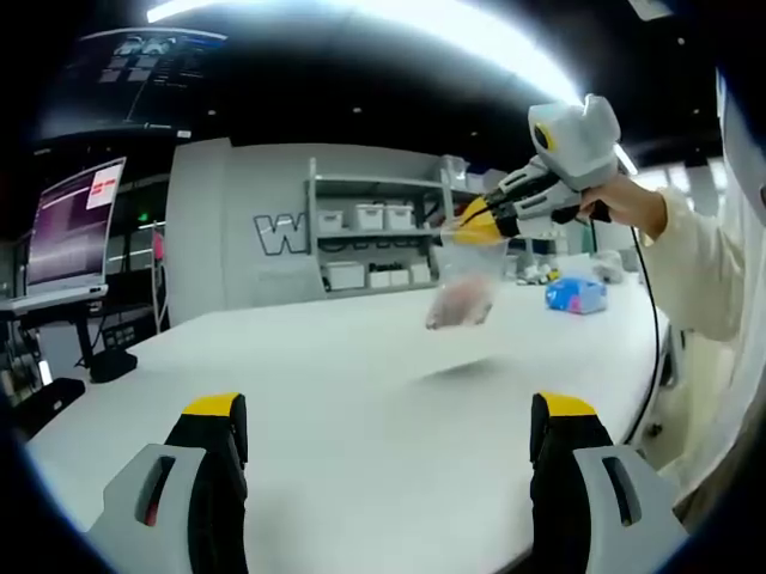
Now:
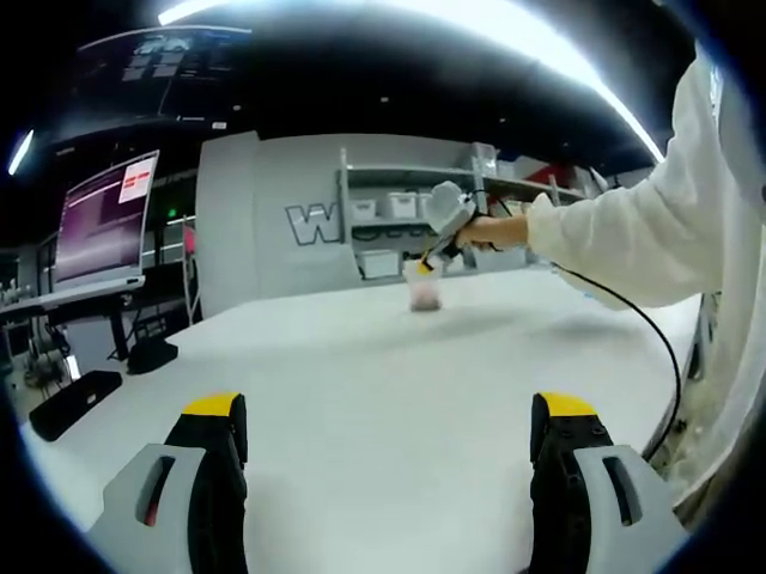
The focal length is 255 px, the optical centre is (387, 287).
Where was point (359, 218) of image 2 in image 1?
[326, 229]
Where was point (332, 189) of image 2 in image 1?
[300, 199]
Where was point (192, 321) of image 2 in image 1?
[159, 329]
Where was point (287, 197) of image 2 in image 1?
[256, 206]
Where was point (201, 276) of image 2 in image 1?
[169, 285]
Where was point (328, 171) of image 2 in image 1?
[297, 181]
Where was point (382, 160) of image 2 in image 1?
[351, 171]
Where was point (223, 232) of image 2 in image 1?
[191, 240]
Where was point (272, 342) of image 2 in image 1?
[227, 355]
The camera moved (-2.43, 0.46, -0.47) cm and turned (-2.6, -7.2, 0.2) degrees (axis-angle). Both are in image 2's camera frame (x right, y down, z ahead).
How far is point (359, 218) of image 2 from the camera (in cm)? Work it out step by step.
Match in image 1: (326, 229)
Lens distortion: small
With the camera's turn undone = (326, 229) rotated by (2.6, 7.2, -0.2) degrees = (358, 218)
Shift in x = 358 - 359 = -1 px, too small to triangulate
Estimated depth ≈ 247.4 cm
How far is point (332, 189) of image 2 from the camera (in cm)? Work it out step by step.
Match in image 1: (300, 199)
Lens distortion: too large to triangulate
Estimated depth ≈ 284.3 cm
